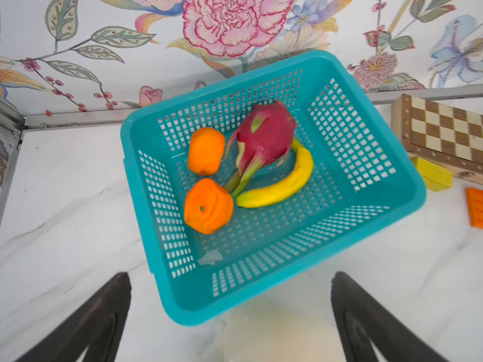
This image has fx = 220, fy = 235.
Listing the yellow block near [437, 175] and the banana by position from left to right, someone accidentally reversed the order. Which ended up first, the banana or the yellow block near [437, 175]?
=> the yellow block
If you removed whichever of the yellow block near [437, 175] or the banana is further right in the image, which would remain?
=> the banana
